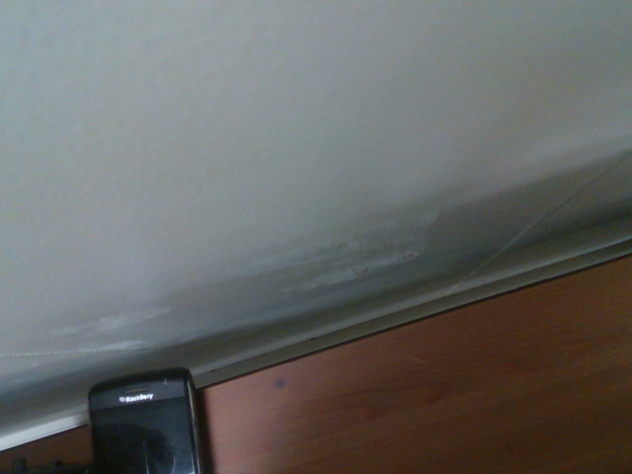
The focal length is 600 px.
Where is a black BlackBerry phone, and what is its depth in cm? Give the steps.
Pixel: (146, 423)
Opposite edges: (90, 430), (195, 420)
Size in the image = sqrt((195 - 90)^2 + (430 - 420)^2) = 105 px
Physical size: about 5.5 cm
Depth = focal length * physical size / size in the image = 600 * 5.5 / 105 = 31.4 cm
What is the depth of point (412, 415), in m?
0.317
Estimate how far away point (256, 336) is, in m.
0.337
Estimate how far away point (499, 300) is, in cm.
32.0
